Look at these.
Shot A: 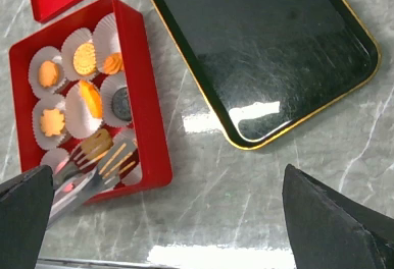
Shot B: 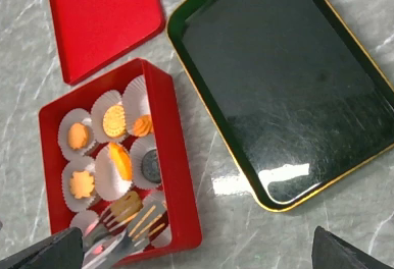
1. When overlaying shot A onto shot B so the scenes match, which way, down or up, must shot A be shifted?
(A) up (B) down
(B) down
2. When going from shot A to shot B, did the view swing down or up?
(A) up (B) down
(A) up
